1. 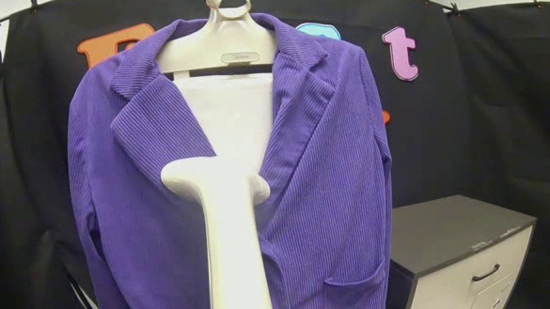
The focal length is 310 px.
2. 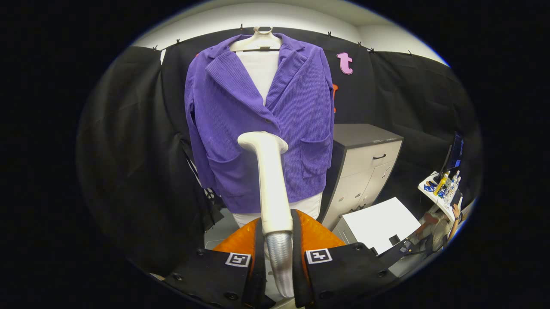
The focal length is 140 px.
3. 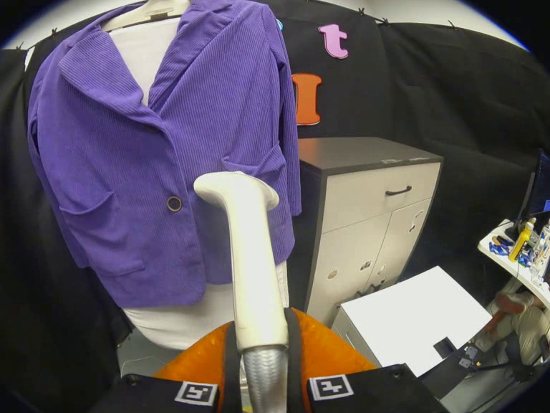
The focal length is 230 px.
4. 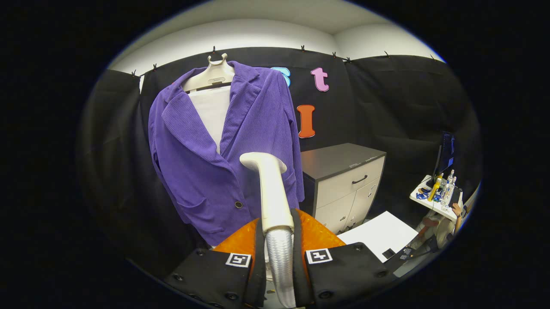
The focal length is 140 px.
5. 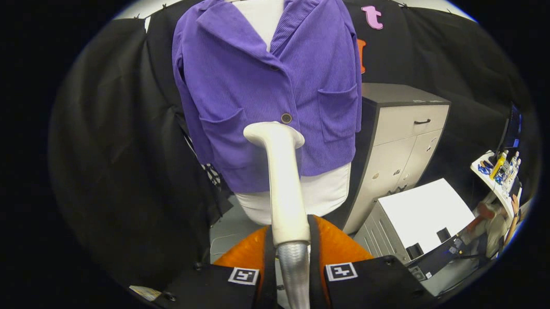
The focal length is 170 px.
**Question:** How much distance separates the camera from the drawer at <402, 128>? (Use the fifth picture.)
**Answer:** 476 mm.

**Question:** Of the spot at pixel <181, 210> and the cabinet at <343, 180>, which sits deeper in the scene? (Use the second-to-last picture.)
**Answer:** The cabinet at <343, 180>.

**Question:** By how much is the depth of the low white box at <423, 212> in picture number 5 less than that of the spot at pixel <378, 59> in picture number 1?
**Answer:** 695 mm.

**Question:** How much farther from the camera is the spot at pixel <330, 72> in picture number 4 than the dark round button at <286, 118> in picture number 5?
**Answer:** 753 mm.

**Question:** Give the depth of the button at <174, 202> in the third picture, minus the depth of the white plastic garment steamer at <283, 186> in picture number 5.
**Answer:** 186 mm.

